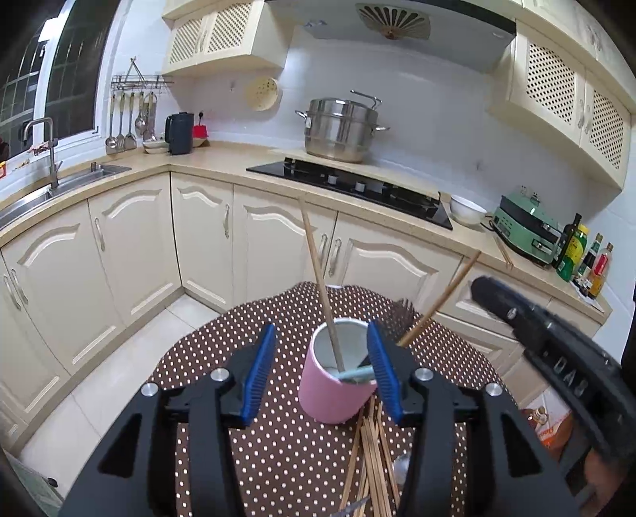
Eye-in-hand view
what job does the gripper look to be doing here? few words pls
sorting utensils into a cup
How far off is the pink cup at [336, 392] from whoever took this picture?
Its depth is about 20.0 cm.
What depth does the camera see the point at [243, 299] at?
108.4 cm or so.
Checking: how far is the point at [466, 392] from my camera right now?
I'd estimate 6.5 cm.
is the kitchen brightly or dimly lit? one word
Brightly
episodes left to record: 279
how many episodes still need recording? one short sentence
There are 279 episodes left to record.
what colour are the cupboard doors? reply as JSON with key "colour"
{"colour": "cream"}
